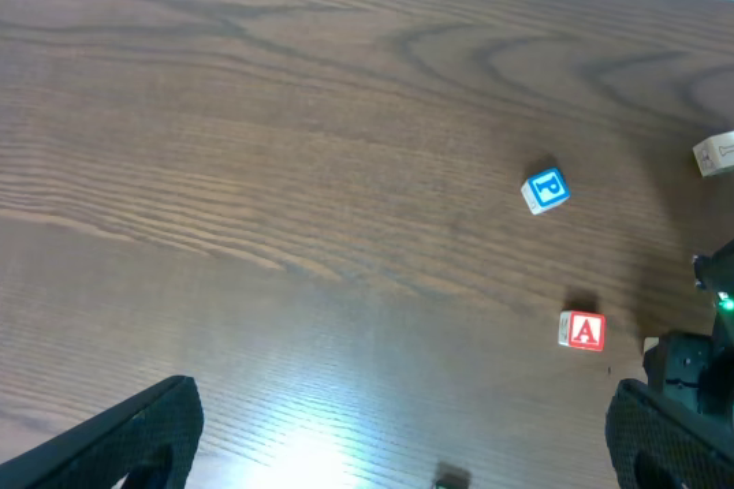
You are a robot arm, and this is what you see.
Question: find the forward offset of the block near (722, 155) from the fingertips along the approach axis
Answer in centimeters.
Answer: The block near (722, 155): 31.5 centimeters.

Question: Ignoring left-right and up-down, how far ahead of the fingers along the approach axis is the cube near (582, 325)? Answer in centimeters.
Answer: Approximately 23.7 centimeters.

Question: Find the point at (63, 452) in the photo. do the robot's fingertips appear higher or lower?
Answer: In the photo, the robot's fingertips appear higher than the point at (63, 452).

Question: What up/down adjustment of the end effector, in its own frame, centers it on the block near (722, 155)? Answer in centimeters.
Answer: Shift 2.9 centimeters down.

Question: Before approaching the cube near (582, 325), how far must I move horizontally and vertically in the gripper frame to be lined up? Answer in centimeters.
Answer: Shift 15.6 centimeters to the right and 15.6 centimeters down.

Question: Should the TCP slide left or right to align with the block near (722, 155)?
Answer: Easy: right.

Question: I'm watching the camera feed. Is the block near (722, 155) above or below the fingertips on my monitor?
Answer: In the shot, the block near (722, 155) is above the fingertips.

